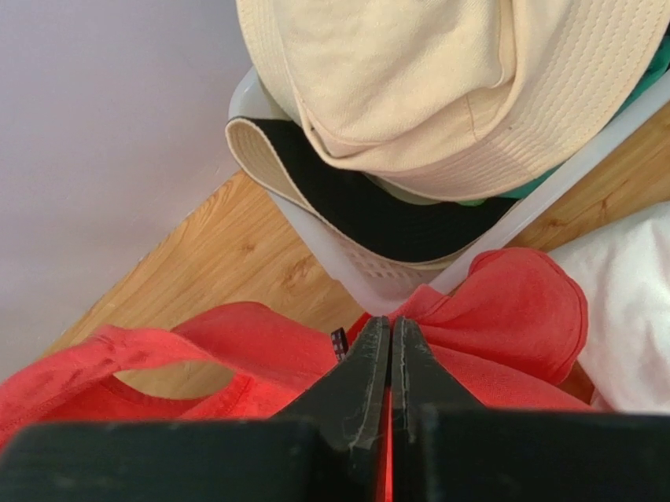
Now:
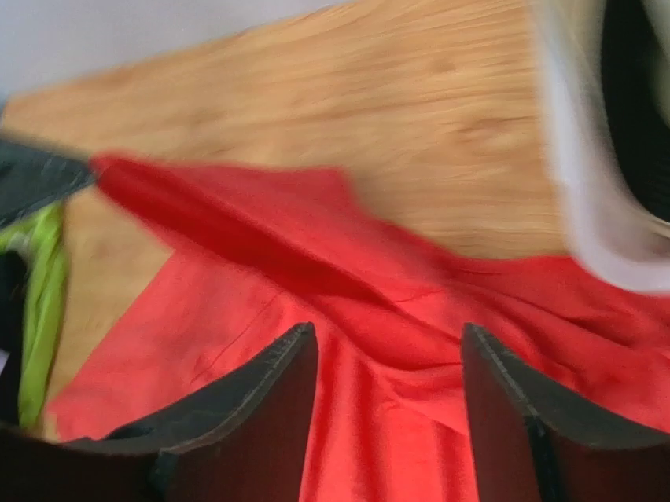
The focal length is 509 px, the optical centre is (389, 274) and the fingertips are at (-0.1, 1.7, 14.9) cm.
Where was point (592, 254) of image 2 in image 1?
[378, 308]
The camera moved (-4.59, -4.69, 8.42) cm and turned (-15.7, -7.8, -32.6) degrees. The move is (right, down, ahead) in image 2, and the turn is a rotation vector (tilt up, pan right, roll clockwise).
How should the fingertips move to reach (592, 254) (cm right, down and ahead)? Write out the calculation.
In image 1: (378, 308)
Lens distortion: small
With the camera's turn undone = (378, 308) rotated by (15.7, 7.8, 32.6) degrees = (467, 182)
Parallax in x = 467 − 592 = -125 px
Pixels from centre = 467 − 389 = 78 px
Depth = (focal length × move right − pixels from centre × move ahead) / parallax = (509 × (-4.59) − 78 × 8.42) / (-125) = (-2336.31 − 656.76) / (-125) = -2993.07 / (-125) = 23.9 cm
Right of the camera = (x − centre x) × depth / focal length = (592 − 389) × 23.9 / 509 = 9.5 cm
Down from the camera = (y − centre y) × depth / focal length = (254 − 274) × 23.9 / 509 = -0.9 cm
Offset = (right, down, depth) − fingertips = (9.5, -0.9, 23.9) − (-0.1, 1.7, 14.9) = (9.6, -2.6, 9.0) cm
Would the fingertips close on that exact spot? no
